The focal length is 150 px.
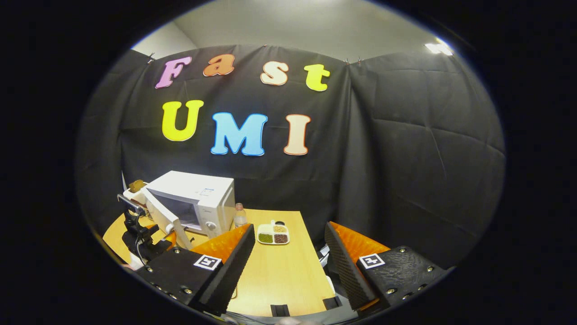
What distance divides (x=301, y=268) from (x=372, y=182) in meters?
0.597

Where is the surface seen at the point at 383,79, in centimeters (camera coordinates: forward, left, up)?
(57.9, -57.2, 58.9)

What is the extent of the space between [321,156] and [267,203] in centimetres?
53.0

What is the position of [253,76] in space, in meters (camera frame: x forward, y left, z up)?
(0.786, 0.243, 0.678)

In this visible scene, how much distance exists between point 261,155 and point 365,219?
30.45 inches

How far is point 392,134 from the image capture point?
556 mm

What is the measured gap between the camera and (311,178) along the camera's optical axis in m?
1.010

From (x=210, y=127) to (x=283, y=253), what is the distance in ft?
2.938

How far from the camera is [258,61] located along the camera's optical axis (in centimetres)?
76.1

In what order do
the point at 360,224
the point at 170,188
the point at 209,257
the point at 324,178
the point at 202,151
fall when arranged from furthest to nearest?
the point at 324,178, the point at 202,151, the point at 360,224, the point at 170,188, the point at 209,257

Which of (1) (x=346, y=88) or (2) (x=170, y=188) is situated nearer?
(2) (x=170, y=188)

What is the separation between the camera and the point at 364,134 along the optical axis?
77.4cm

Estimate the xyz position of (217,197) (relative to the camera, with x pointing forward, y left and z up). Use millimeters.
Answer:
(521, 289, -149)

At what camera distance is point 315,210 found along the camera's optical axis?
41.91 inches

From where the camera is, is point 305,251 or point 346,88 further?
point 346,88

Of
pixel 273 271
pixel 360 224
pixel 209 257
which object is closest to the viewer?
pixel 209 257

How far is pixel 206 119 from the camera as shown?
0.781 meters

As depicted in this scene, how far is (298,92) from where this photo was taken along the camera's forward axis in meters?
0.880

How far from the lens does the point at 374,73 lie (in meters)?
0.638

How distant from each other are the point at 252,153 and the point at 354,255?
0.886 m

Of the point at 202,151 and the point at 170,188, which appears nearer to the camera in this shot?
the point at 170,188

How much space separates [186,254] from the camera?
0.198ft

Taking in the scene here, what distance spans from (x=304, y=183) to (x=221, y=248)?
934 mm
